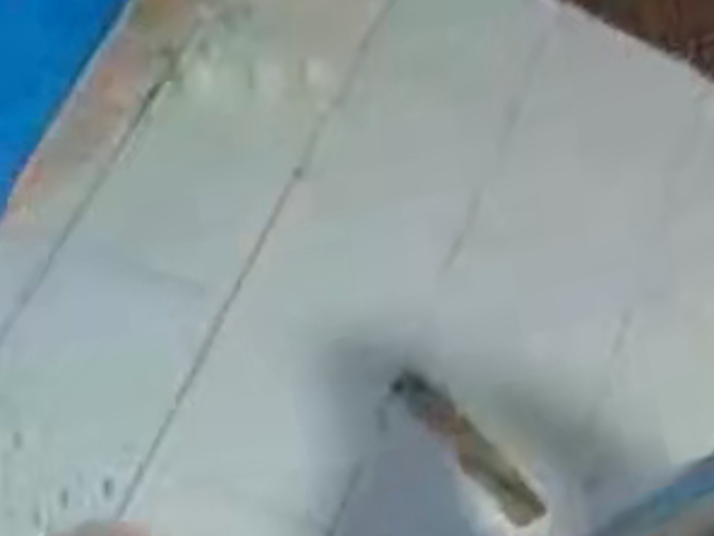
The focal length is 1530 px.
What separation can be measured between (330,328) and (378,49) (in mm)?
354

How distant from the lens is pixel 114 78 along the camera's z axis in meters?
1.837

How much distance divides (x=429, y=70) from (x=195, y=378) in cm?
45.4

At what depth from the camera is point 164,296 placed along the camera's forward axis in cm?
174.9

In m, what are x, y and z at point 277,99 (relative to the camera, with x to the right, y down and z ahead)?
(-0.095, -0.201, 1.826)

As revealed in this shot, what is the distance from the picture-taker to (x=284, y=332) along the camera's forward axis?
1.729 metres

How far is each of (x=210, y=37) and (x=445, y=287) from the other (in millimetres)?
442

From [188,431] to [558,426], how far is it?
0.403 m

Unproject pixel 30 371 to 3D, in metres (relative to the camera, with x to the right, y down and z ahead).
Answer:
(-0.360, 0.114, 1.674)

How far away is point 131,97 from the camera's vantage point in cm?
182.2

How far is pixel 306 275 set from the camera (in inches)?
68.82

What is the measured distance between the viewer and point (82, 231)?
1753 millimetres

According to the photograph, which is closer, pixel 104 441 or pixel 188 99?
pixel 104 441

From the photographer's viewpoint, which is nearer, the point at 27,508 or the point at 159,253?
the point at 27,508

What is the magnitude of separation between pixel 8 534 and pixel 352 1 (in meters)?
0.771

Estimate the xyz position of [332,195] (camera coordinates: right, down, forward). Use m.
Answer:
(-0.028, -0.083, 1.775)

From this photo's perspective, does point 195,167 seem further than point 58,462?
Yes

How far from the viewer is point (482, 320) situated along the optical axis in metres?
1.697

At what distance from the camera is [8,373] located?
5.461ft

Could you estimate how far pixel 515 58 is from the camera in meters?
1.794

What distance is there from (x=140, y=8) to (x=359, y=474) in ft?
2.132
